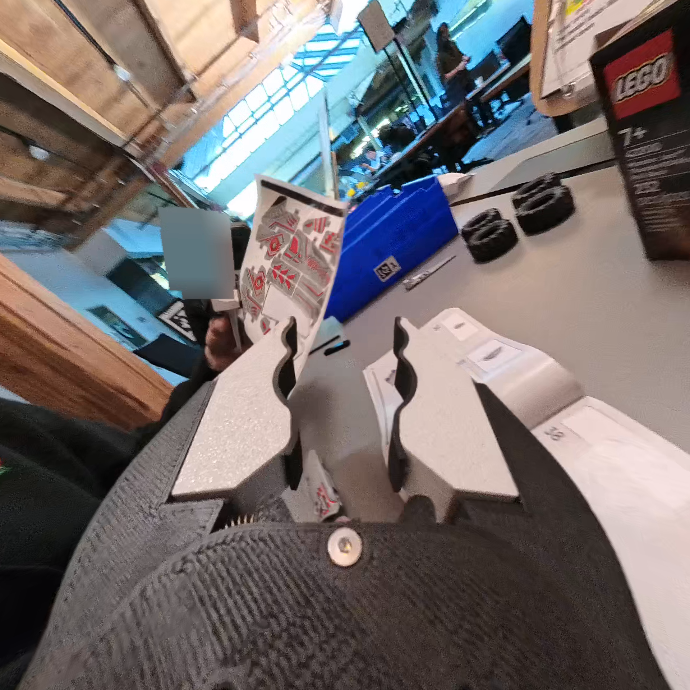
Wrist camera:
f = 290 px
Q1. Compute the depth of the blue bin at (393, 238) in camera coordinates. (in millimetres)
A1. 486 mm

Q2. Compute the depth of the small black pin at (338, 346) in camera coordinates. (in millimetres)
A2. 460 mm

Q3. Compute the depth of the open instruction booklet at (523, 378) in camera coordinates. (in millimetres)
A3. 179 mm

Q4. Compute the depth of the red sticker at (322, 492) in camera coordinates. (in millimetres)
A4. 232 mm

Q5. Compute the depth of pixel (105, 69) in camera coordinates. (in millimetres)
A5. 3141 mm

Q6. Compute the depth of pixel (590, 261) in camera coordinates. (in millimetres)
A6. 248 mm

